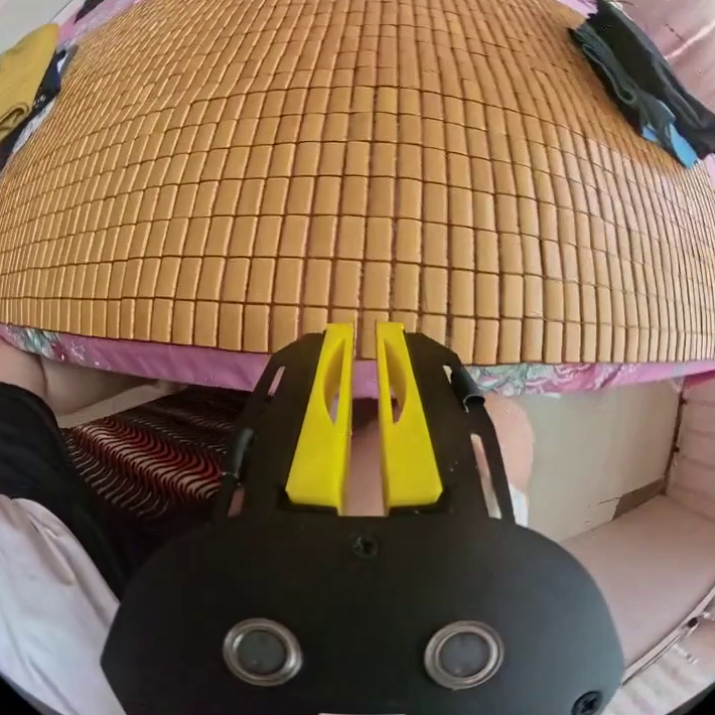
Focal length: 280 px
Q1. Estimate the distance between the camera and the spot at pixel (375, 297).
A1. 22 cm

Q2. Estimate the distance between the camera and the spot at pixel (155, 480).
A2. 28 cm

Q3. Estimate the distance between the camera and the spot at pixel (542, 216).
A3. 21 cm

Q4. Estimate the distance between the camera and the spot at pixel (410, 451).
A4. 7 cm

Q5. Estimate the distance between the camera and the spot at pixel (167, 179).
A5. 21 cm

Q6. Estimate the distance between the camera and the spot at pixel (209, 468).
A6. 34 cm

